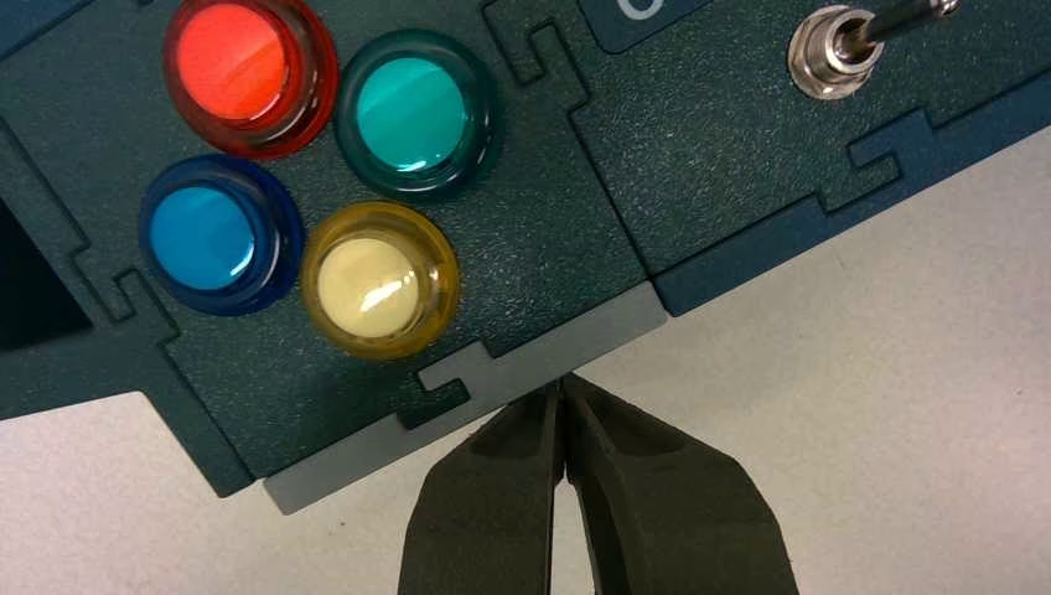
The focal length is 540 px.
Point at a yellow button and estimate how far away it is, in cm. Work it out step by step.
Pixel: (377, 279)
Edge pixels: (301, 280), (460, 280)
Size in the image = 460 − 301 = 159 px
Actual size ≈ 3.2 cm
Distance from the camera = focal length × actual size ÷ size in the image = 540 × 3.2 ÷ 159 = 10.9 cm
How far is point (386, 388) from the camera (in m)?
0.122
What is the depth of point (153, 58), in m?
0.106
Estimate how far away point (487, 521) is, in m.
0.072
